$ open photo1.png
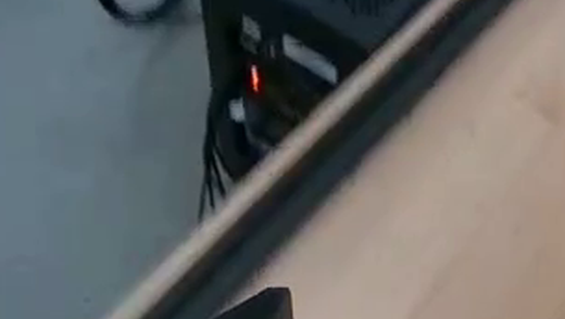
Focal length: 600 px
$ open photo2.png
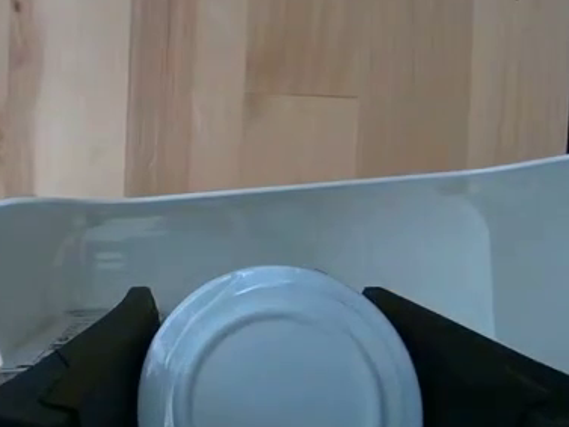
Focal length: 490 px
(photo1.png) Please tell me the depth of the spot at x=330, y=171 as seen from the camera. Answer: It's roughly 26.7 centimeters from the lens.
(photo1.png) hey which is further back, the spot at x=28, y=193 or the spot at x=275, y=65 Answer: The spot at x=28, y=193 is farther.
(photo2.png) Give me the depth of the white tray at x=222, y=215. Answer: I'd say 19.5 centimeters.
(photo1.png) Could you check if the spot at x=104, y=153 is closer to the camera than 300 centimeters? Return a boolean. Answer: true
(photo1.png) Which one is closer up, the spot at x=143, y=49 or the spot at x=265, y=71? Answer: The nearer one is the spot at x=265, y=71.
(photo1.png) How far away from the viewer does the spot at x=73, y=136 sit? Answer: About 124.9 centimeters from the camera.
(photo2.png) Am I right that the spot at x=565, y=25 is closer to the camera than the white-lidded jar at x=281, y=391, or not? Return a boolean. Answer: false
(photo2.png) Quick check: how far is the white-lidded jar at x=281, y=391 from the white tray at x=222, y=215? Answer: I'd say 12.7 centimeters.
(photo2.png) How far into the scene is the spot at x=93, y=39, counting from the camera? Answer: The depth is 18.3 centimeters.
